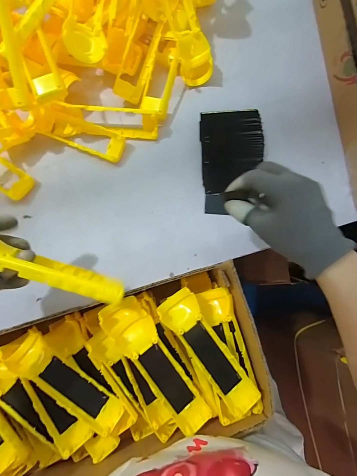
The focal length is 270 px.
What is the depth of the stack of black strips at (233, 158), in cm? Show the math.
Opposite edges: (219, 111), (226, 214)
True size: about 15.6 cm
Apparent size = sqrt((226 - 219)^2 + (214 - 111)^2) = 103 px
Distance = focal length * true size / apparent size = 270 * 15.6 / 103 = 40.9 cm
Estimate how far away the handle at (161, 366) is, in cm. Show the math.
Opposite edges: (110, 305), (192, 435)
True size: about 19.2 cm
Apparent size = sqrt((192 - 110)^2 + (435 - 305)^2) = 154 px
Distance = focal length * true size / apparent size = 270 * 19.2 / 154 = 33.7 cm
